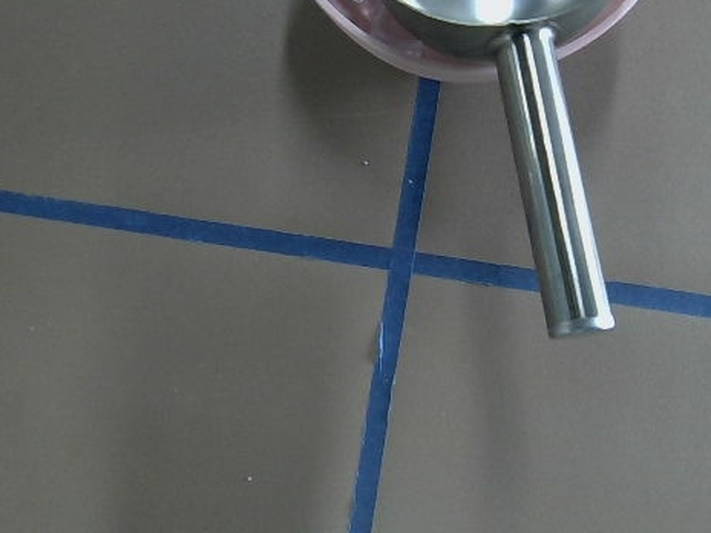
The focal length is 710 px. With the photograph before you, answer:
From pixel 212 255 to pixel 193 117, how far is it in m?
0.063

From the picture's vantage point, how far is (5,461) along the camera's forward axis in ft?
1.052

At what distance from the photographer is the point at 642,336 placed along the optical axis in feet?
1.003

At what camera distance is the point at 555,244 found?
0.662 feet

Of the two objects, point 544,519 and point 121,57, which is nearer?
point 544,519

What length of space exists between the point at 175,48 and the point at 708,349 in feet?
0.898

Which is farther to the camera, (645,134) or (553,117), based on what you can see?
(645,134)

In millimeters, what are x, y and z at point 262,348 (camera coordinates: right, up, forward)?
(-41, -36, 316)

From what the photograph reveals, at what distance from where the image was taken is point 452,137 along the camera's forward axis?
316mm

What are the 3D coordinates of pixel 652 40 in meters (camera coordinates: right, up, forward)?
(0.134, 0.102, 0.312)

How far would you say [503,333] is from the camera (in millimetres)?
310

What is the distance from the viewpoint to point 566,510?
30.4 centimetres

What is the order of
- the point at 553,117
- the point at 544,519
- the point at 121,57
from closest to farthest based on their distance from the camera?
the point at 553,117 → the point at 544,519 → the point at 121,57

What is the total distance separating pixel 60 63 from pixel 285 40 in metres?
0.103

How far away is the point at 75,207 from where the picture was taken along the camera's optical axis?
1.066 ft

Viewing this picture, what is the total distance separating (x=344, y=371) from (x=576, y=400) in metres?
0.103

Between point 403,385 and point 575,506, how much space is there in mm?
91

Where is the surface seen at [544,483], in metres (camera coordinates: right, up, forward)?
(0.082, -0.094, 0.305)

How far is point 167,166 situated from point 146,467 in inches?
5.26

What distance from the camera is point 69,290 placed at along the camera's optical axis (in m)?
0.323

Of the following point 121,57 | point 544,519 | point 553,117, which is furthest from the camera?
point 121,57

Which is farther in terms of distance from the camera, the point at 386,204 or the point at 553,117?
the point at 386,204

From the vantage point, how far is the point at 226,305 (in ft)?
1.043
